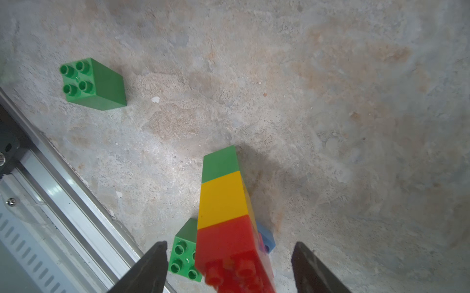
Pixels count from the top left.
(1) Robot: what's my move to the yellow brick at (224, 203) in my own frame, on all axes? (Unit: millimetres)
Solution: Seen from the gripper's frame, the fingertips reach the yellow brick at (224, 203) by moving 4 mm left, 14 mm up and 19 mm forward.
(2) gap between jaw tips and the small green brick at (221, 162)? (Unit: millimetres)
Solution: The gap between the jaw tips and the small green brick at (221, 162) is about 70 mm.
